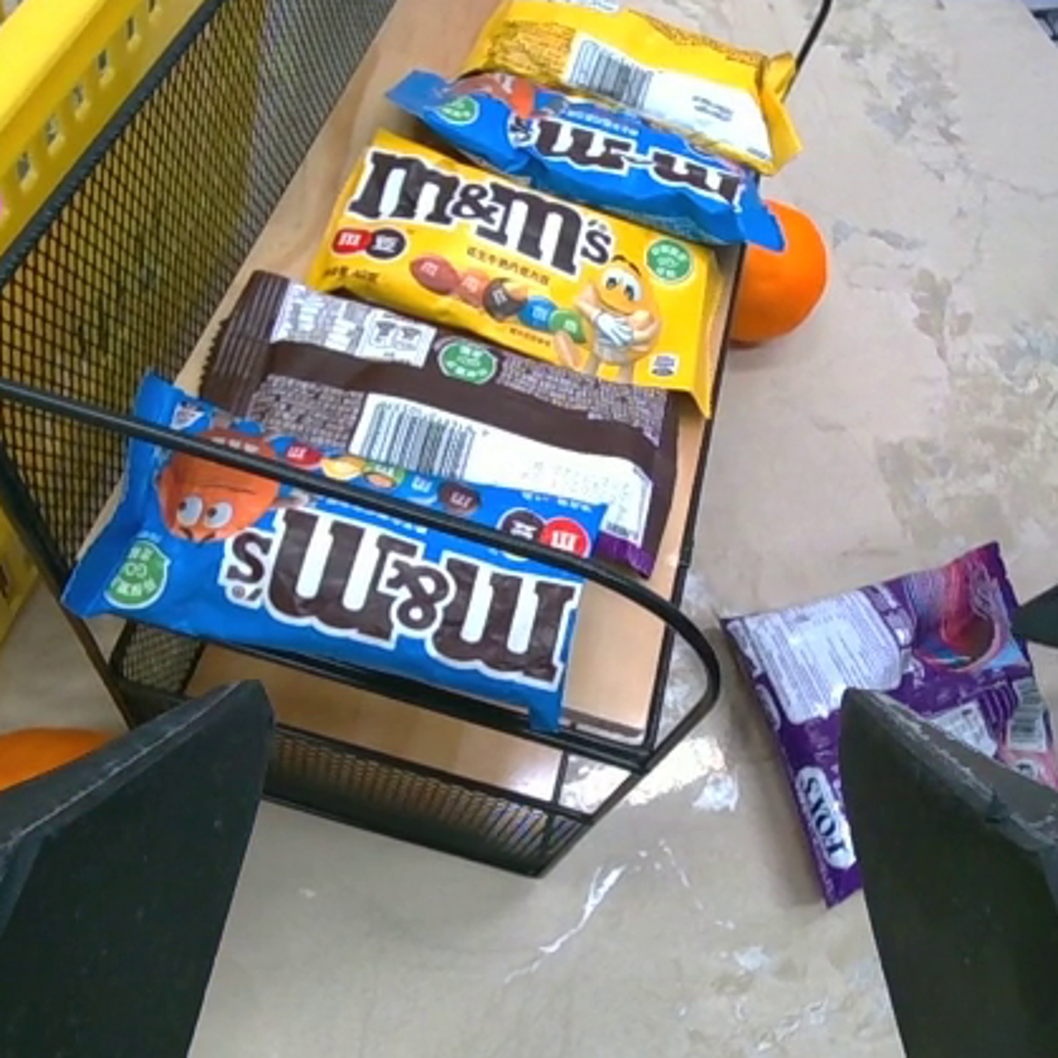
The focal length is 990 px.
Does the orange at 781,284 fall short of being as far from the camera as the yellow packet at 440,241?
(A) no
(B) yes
A
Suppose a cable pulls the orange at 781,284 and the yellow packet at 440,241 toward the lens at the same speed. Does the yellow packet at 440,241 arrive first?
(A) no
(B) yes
B
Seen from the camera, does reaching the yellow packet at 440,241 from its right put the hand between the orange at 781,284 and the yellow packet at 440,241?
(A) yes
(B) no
A
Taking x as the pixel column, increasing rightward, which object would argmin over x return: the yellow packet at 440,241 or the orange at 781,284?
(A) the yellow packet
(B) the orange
A
